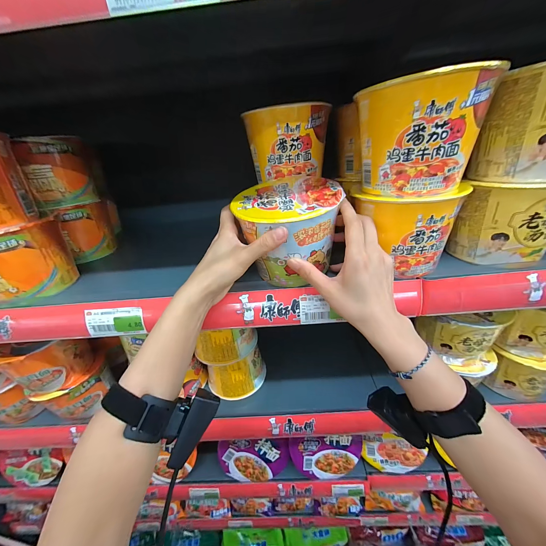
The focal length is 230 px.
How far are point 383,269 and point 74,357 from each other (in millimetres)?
539

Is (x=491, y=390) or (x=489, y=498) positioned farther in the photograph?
(x=491, y=390)

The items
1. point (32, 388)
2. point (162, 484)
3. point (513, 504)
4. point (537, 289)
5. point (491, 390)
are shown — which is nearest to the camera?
point (513, 504)

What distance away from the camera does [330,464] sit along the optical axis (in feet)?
1.915

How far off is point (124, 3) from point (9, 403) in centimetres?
66.1

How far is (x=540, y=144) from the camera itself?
235 millimetres

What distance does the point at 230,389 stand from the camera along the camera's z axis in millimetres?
481

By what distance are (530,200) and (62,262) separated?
607 millimetres

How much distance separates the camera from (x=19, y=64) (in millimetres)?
377

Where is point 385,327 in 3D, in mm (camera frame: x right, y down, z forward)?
(118, 57, 244)

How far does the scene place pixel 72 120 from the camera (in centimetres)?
48.3

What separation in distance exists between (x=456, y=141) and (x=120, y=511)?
1.467ft

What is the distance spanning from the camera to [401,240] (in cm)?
27.7

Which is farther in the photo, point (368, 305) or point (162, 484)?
point (162, 484)

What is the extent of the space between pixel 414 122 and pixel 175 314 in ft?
0.971

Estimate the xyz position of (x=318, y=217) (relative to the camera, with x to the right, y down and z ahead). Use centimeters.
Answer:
(4.7, -5.8, 24.6)

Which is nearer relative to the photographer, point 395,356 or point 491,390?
point 395,356

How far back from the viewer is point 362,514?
70.9 cm

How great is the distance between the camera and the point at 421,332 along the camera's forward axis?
41.9cm

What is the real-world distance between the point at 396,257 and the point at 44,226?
46.5 centimetres

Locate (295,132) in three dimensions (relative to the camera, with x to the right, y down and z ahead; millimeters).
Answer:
(30, -188, 314)

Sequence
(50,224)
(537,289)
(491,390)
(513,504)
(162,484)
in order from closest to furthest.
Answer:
1. (513,504)
2. (537,289)
3. (50,224)
4. (491,390)
5. (162,484)

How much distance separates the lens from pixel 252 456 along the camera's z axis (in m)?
0.591
